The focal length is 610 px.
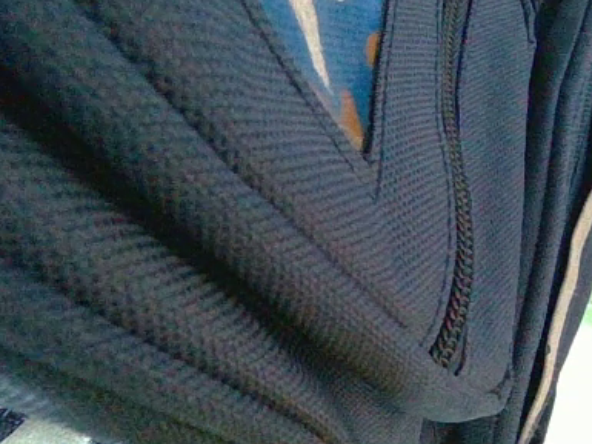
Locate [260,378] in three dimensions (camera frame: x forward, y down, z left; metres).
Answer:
(0.075, 0.020, 0.004)

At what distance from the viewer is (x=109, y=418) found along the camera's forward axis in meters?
0.066

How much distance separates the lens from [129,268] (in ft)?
0.210

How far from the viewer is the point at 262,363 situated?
7.6cm

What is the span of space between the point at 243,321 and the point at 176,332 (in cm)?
1.1

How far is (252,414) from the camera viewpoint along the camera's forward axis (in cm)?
7.4

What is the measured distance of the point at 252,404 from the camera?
75 millimetres

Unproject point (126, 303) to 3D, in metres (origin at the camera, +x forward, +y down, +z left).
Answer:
(0.063, 0.009, 0.017)

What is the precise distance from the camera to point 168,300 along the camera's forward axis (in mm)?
67

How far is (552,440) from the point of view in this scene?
2.292 feet

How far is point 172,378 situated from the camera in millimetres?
67

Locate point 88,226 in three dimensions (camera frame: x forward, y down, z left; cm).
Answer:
(6.1, 0.1, 2.0)

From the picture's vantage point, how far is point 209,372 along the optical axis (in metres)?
0.071
